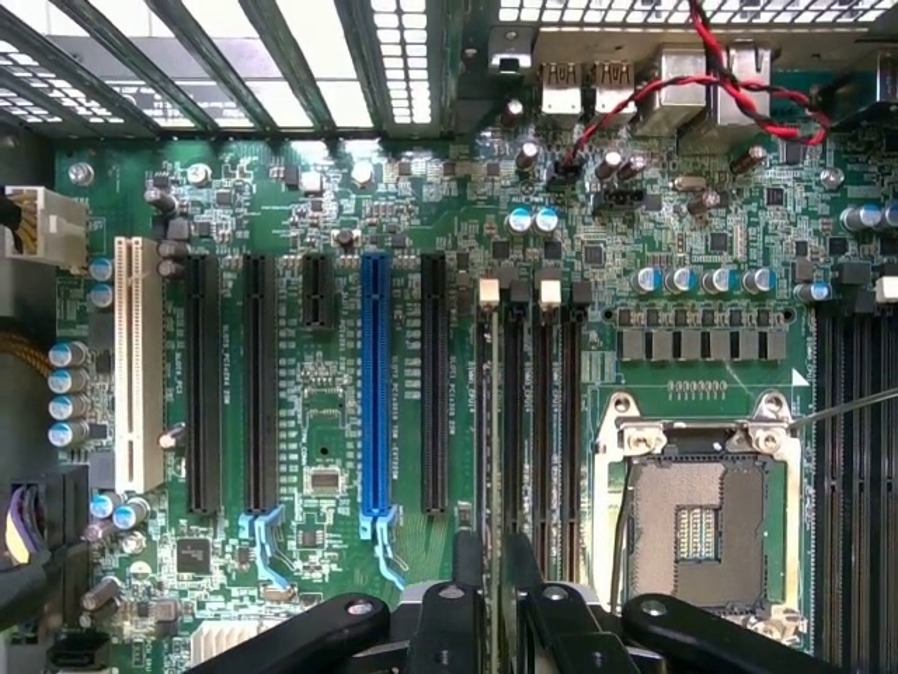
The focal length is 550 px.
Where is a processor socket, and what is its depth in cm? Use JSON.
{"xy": [695, 527], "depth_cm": 20.0}
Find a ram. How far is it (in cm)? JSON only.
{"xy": [487, 423], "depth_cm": 19.9}
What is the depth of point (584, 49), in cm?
17.3
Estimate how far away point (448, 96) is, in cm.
16.8
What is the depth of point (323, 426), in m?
0.20
